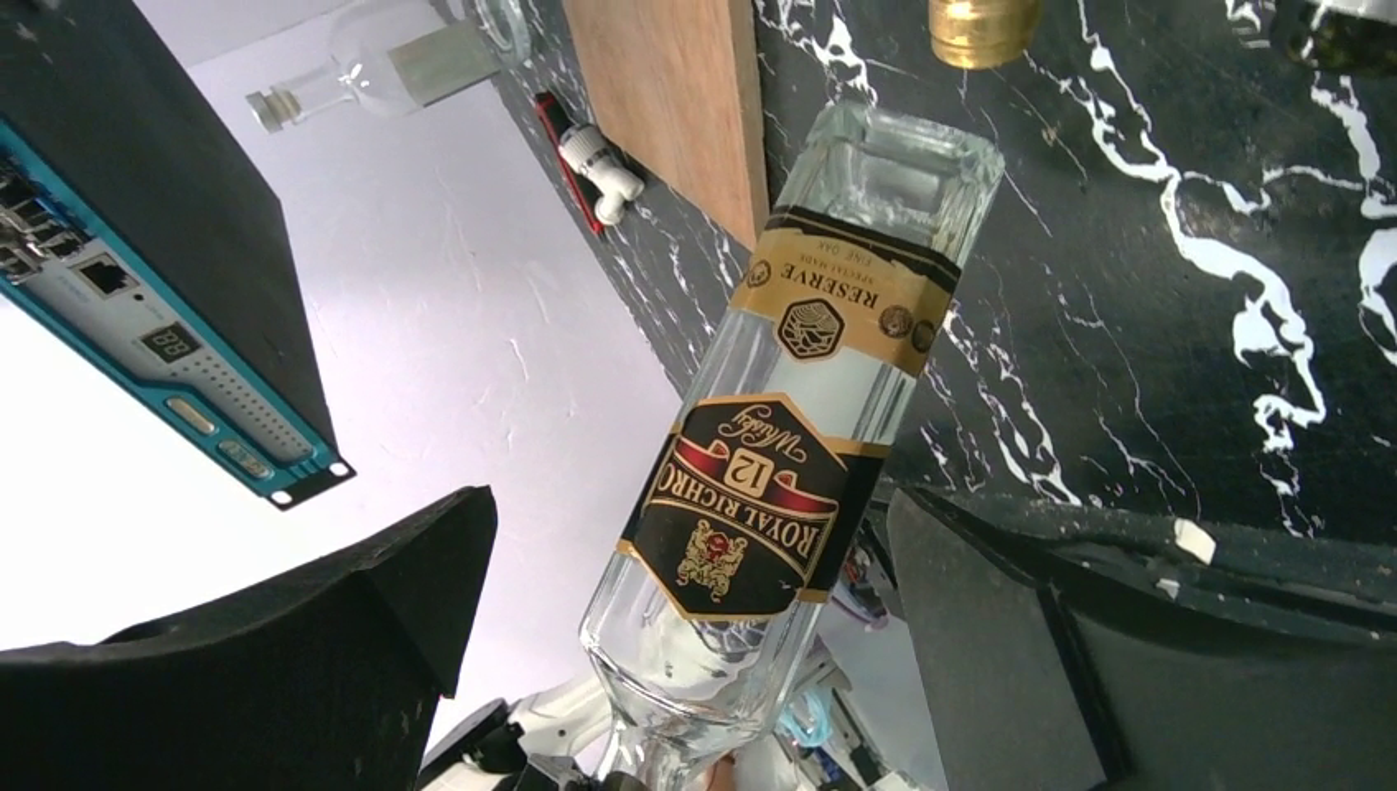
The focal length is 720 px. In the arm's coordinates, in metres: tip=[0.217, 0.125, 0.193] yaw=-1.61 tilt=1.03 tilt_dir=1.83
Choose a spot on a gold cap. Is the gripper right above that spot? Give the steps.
Gold cap: pixel (972, 48)
Where the gripper would land: (1254, 149)
Offset right in the image ≈ -0.063 m
Offset up in the image ≈ 0.010 m
Image right, in the arm's axes = (cos(yaw), sin(yaw)) = (cos(-1.61), sin(-1.61)) = (-0.039, -0.999)
Image up, in the arm's axes = (-sin(yaw), cos(yaw)) = (0.999, -0.039)
Move = offset right × image right + offset up × image up = -0.063 × (-0.039, -0.999) + 0.010 × (0.999, -0.039) = (0.012, 0.063) m
New position = tip + move = (0.217, 0.125) + (0.012, 0.063) = (0.229, 0.188) m
Distance to move = √(0.012² + 0.063²) = 0.064 m
Lined up (within 0.02 m)? 0.064 ≥ 0.02, so no
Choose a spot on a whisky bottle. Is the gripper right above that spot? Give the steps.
Whisky bottle: pixel (720, 575)
Where the gripper would land: (1254, 149)
Offset right in the image ≈ 0.010 m (measured in the arm's xy plane; from this camera angle, the point appears left of the landing spot)
Offset up in the image ≈ -0.048 m
Image right, in the arm's axes = (cos(yaw), sin(yaw)) = (cos(-1.61), sin(-1.61)) = (-0.039, -0.999)
Image up, in the arm's axes = (-sin(yaw), cos(yaw)) = (0.999, -0.039)
Move = offset right × image right + offset up × image up = 0.010 × (-0.039, -0.999) + (-0.048) × (0.999, -0.039) = (-0.048, -0.008) m
New position = tip + move = (0.217, 0.125) + (-0.048, -0.008) = (0.169, 0.117) m
Distance to move = √((-0.048)² + (-0.008)²) = 0.049 m
Lined up (within 0.02 m)? 0.049 ≥ 0.02, so no
